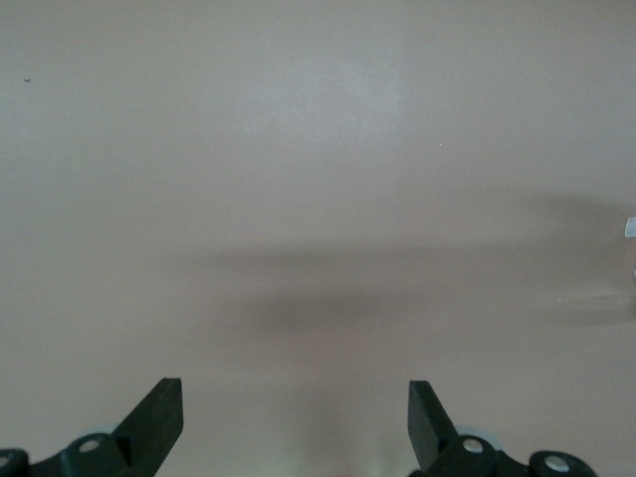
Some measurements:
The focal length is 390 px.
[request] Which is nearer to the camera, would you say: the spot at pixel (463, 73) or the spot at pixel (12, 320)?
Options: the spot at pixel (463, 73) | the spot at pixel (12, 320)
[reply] the spot at pixel (463, 73)
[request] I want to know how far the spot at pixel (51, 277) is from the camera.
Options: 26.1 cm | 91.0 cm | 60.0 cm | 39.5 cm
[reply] 60.0 cm
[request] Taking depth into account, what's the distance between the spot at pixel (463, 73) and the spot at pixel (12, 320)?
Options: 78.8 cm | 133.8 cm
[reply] 78.8 cm
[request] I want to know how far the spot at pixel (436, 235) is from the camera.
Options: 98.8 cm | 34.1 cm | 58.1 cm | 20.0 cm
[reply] 58.1 cm
